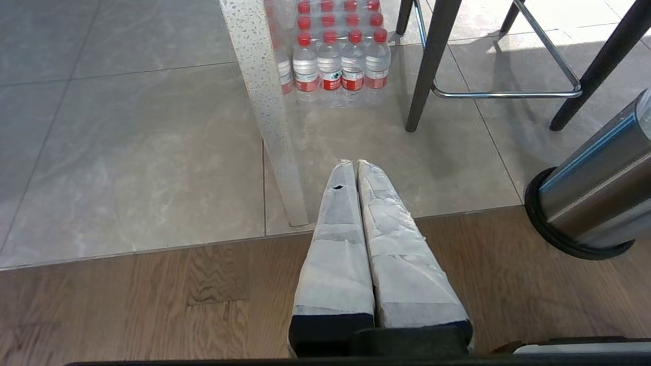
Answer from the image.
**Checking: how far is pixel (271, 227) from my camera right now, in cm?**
76.5 cm

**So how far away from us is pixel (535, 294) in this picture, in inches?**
26.7 in

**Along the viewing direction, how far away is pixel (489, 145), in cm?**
86.7 cm

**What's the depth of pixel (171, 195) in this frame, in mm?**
815 mm

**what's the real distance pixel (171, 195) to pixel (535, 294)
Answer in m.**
0.844 m

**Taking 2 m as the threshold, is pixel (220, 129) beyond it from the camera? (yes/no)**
No

